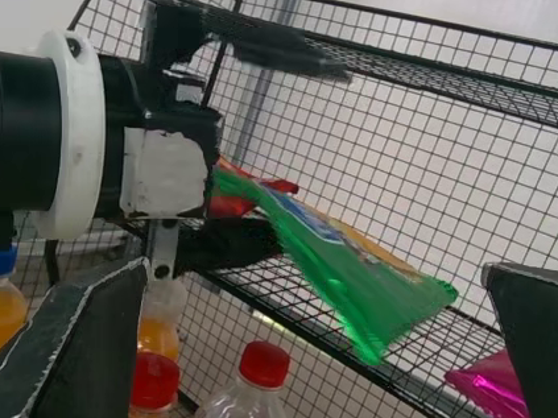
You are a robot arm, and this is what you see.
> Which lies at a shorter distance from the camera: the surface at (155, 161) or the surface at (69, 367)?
the surface at (69, 367)
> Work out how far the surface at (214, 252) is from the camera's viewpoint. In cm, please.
22.8 centimeters
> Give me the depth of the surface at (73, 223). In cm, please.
16.0 centimeters
